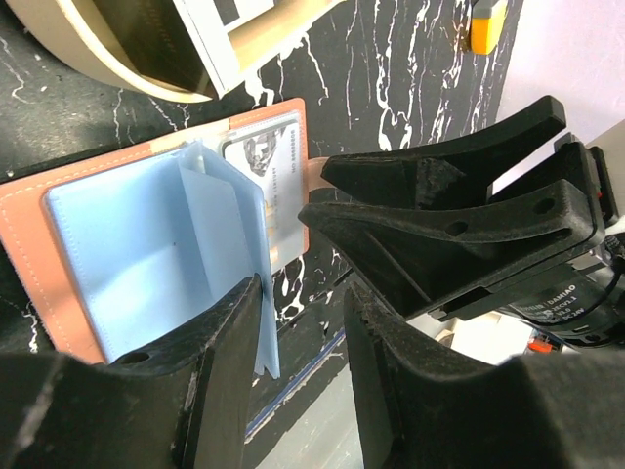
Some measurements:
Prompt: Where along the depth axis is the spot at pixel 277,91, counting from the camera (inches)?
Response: 8

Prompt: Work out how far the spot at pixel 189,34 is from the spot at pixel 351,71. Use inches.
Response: 7

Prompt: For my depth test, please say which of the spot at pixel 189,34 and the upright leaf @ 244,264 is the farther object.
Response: upright leaf @ 244,264

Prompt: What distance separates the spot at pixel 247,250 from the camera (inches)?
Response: 6

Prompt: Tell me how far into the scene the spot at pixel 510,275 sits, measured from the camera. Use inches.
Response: 6

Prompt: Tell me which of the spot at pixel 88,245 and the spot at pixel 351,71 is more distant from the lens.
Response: spot at pixel 351,71

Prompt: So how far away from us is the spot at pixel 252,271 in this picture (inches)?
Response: 6

